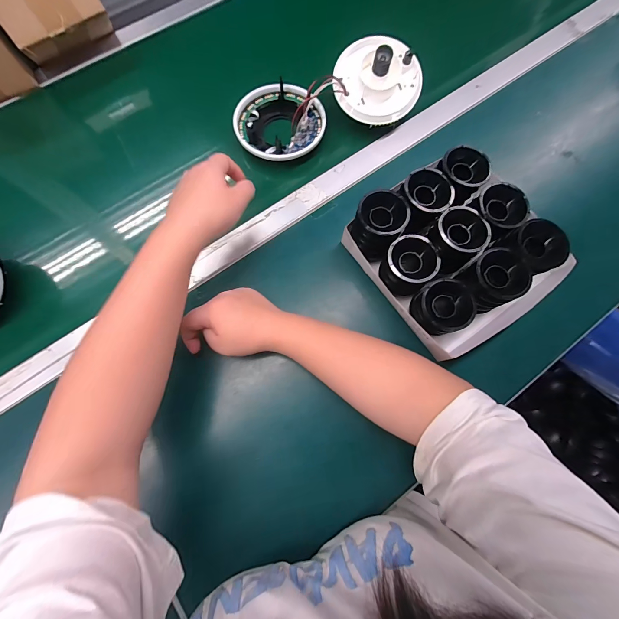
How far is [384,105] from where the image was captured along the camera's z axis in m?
0.430

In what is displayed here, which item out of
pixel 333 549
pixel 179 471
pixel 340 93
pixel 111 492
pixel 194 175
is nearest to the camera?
pixel 111 492

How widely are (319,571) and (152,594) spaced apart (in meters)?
0.130

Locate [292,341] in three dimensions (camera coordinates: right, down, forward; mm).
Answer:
(-19, 35, 320)

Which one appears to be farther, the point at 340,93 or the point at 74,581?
the point at 340,93

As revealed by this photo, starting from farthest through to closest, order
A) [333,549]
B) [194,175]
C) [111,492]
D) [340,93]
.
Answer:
[340,93] → [194,175] → [333,549] → [111,492]

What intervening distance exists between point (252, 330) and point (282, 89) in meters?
0.377

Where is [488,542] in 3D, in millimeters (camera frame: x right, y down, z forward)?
(126, 164, 206)

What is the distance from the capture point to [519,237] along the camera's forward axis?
319mm

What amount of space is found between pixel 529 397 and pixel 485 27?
1.673 meters

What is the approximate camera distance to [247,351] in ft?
1.057

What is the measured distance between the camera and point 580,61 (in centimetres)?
52.2

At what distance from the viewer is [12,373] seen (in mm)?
355

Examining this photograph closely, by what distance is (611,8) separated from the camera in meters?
0.512

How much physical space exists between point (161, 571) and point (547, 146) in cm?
74.0

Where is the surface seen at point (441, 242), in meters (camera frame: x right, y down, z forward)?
(0.149, -0.077, 0.328)

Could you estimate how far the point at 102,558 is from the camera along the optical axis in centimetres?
18.7

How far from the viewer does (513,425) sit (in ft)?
0.845

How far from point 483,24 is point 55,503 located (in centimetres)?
206.5

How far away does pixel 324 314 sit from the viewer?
0.415 meters

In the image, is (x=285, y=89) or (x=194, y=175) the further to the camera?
(x=285, y=89)

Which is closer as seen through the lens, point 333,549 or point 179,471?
point 333,549

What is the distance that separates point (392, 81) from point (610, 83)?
428 mm
